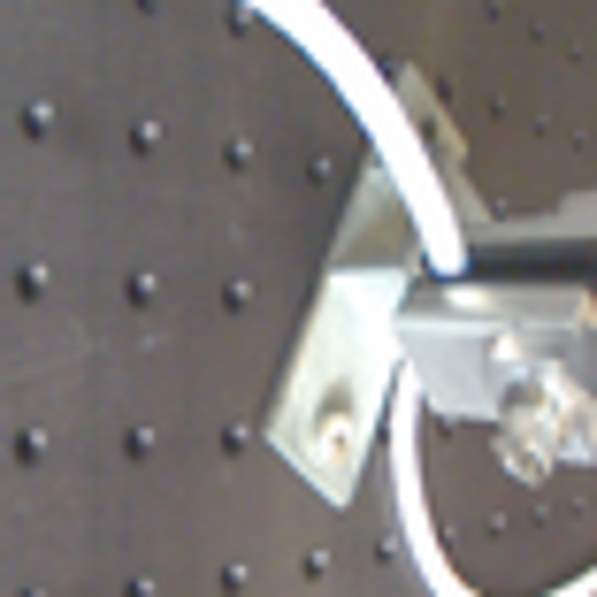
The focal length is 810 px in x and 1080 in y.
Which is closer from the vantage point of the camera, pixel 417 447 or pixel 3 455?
pixel 3 455

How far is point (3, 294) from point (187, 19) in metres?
0.063

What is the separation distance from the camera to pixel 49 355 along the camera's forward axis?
15.7 centimetres

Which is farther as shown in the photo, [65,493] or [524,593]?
[524,593]

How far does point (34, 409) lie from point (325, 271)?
78 mm

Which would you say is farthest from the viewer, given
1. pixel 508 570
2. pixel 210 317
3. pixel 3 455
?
pixel 508 570

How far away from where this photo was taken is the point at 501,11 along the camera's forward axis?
253 mm

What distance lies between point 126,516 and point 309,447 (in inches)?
1.90

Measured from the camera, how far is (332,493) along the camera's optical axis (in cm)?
19.9

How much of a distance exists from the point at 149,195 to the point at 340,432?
6.3 centimetres

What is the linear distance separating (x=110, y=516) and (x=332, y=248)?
7.5 cm

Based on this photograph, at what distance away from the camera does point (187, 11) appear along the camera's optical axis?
17.8cm

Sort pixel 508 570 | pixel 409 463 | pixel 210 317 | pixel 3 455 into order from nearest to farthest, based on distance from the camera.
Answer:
pixel 3 455 → pixel 210 317 → pixel 409 463 → pixel 508 570

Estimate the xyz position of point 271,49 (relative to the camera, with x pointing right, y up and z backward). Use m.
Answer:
(-0.006, 0.045, -0.193)

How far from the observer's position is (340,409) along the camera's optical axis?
200 mm

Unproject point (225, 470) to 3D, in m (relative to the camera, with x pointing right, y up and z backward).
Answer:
(-0.016, -0.029, -0.183)

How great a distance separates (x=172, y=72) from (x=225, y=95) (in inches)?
0.57

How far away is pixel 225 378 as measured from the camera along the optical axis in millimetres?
183

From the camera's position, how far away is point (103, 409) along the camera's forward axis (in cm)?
16.4

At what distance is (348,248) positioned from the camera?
201 millimetres

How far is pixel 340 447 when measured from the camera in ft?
0.647

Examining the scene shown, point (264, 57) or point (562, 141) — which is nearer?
point (264, 57)

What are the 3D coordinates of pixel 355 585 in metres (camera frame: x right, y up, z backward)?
(0.015, -0.056, -0.207)
